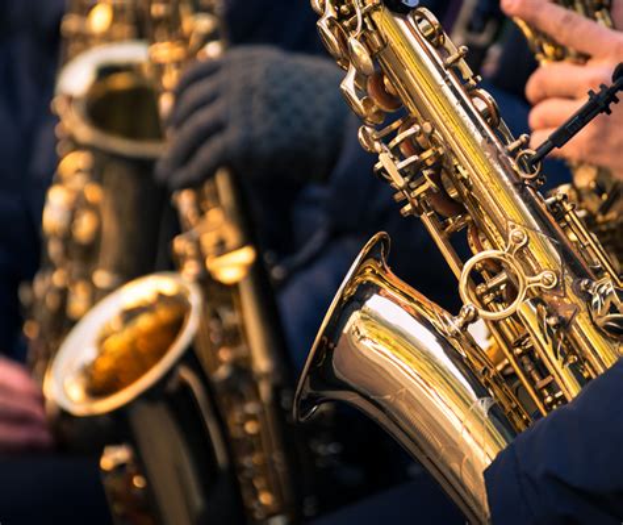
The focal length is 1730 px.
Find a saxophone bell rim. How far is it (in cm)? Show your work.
Location: (321, 338)
Endpoints: (295, 420), (379, 232)
Apparent size = √((379 − 295)² + (420 − 232)²) = 206 px
Real size ≈ 12.2 cm
Depth = focal length × real size ÷ apparent size = 1730 × 12.2 ÷ 206 = 102.5 cm
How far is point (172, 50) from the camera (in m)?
1.496
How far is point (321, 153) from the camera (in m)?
1.323
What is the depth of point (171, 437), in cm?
131.5
